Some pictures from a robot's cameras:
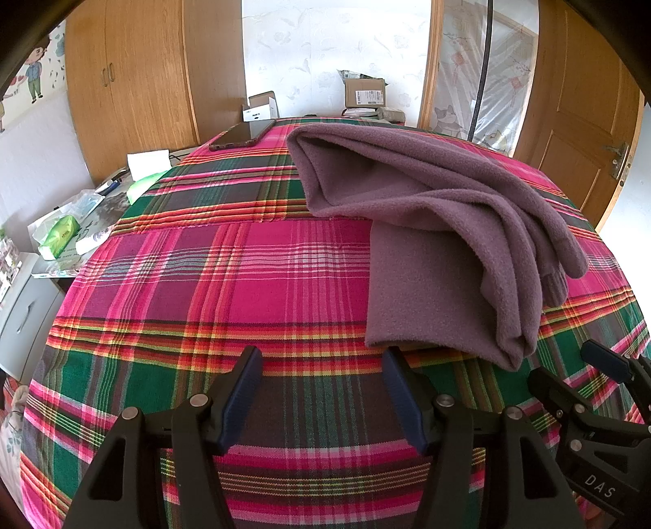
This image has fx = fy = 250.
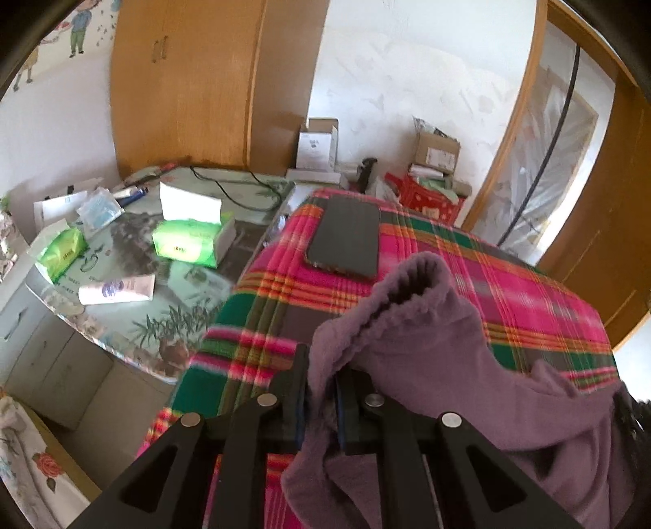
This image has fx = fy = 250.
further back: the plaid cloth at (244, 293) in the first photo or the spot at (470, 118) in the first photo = spot at (470, 118) in the first photo
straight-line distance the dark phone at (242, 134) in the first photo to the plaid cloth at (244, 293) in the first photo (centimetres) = 32.5
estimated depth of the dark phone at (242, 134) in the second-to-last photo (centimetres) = 33.9
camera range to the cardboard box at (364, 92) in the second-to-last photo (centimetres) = 90.4
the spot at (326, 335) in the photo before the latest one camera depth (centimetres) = 13.3
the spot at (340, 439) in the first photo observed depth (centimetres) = 9.9
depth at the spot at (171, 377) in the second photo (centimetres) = 26.1
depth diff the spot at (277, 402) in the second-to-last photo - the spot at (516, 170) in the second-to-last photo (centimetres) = -24.7
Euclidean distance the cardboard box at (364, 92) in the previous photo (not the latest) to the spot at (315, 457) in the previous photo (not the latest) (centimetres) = 129.4
